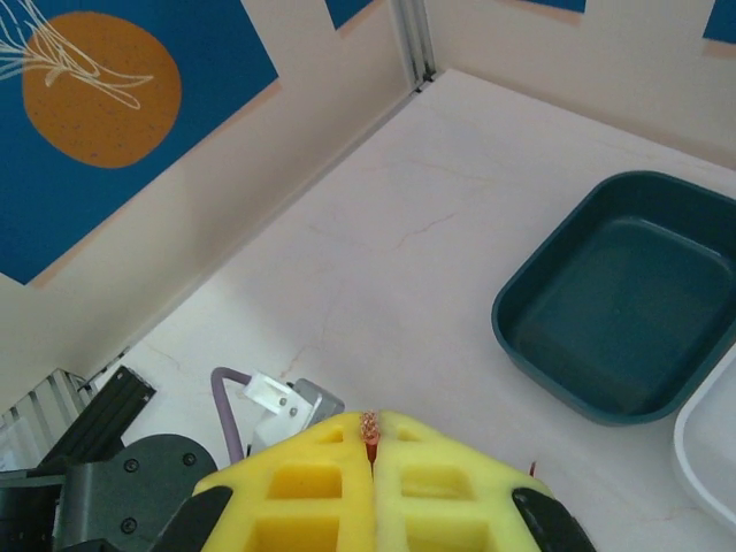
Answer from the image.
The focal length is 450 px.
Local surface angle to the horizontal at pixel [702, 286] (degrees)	1
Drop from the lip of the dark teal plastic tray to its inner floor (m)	0.062
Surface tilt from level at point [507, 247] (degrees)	0
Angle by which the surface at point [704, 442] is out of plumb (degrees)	87
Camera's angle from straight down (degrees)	35
